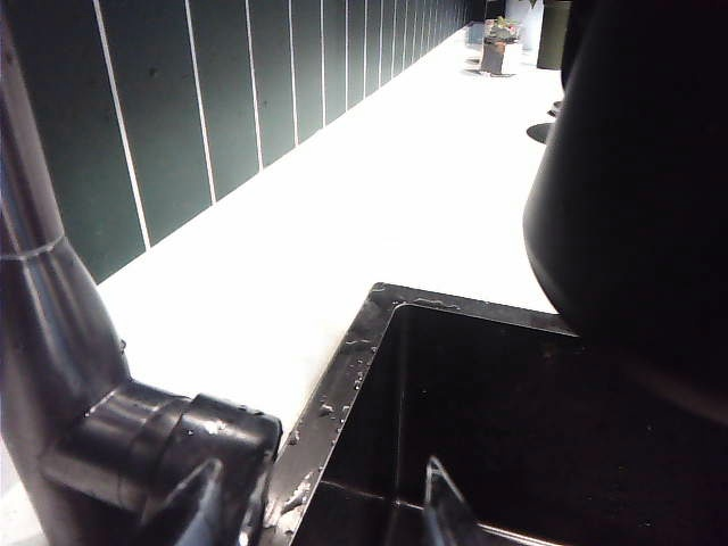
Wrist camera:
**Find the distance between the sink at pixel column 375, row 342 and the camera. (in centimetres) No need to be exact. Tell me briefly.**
The sink at pixel column 375, row 342 is at a depth of 34 cm.

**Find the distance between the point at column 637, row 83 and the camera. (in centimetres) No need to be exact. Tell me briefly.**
The point at column 637, row 83 is at a depth of 9 cm.

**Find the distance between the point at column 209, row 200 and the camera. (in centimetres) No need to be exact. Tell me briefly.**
The point at column 209, row 200 is at a depth of 38 cm.

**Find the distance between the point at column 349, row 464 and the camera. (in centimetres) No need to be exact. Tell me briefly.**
The point at column 349, row 464 is at a depth of 30 cm.

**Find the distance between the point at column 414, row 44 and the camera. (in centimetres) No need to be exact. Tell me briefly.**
The point at column 414, row 44 is at a depth of 96 cm.

